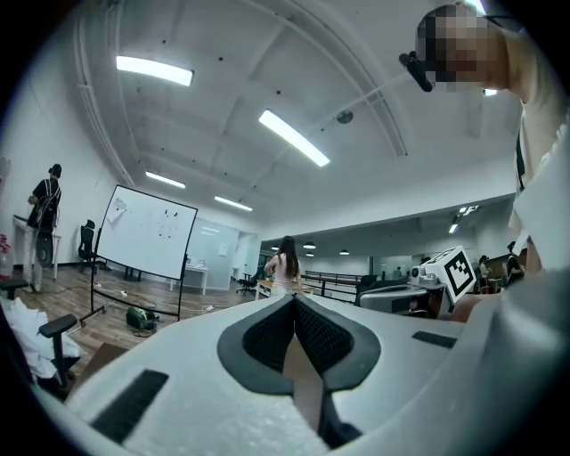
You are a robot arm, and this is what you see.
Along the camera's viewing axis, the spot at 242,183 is 420.4 centimeters out.
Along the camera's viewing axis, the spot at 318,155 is 186.4 centimeters out.
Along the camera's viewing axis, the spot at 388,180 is 217.2 centimeters out.
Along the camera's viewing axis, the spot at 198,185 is 412.9 centimeters out.
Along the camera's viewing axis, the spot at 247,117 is 207.6 centimeters out.
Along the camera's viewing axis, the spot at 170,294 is 239.1 centimeters out.
